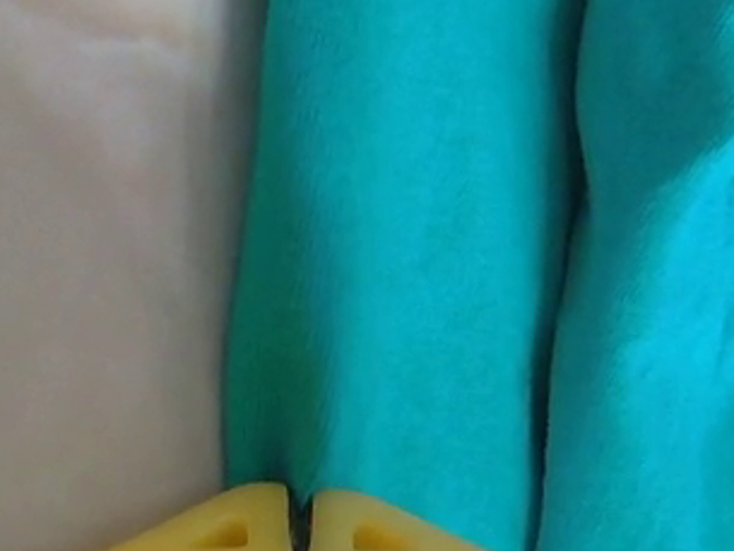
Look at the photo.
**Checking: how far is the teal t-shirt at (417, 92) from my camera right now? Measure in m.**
0.105 meters

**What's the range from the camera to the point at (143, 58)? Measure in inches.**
3.2 inches

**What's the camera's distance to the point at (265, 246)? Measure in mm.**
93 millimeters

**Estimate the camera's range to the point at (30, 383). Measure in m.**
0.077 meters

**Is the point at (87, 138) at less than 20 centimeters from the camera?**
yep

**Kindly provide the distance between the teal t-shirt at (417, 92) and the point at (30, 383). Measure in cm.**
5.2 centimeters

